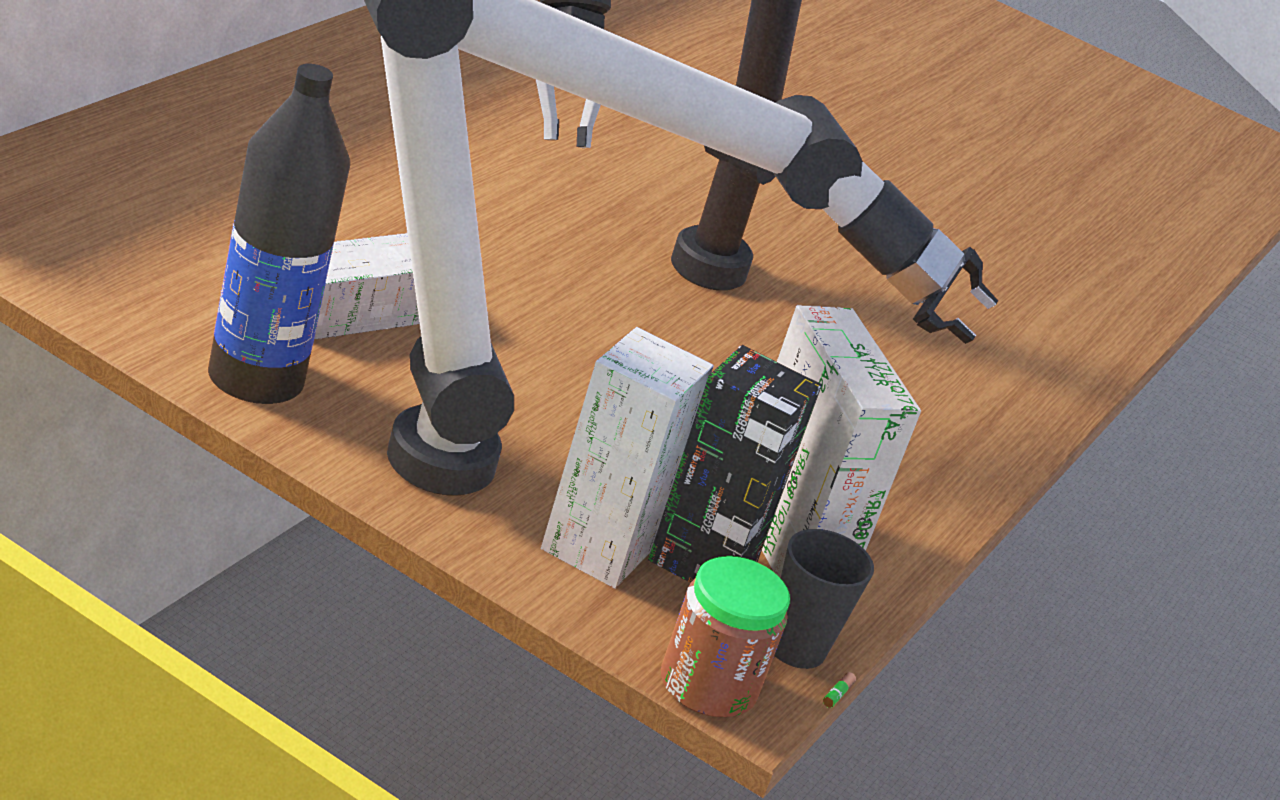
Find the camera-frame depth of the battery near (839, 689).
1.82 meters
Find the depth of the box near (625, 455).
1.81 meters
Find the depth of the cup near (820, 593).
1.79 meters
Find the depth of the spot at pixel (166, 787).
1.54 meters
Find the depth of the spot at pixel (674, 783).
2.99 meters
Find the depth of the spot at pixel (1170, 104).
3.12 meters
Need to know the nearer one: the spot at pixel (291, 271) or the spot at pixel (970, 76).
The spot at pixel (291, 271)
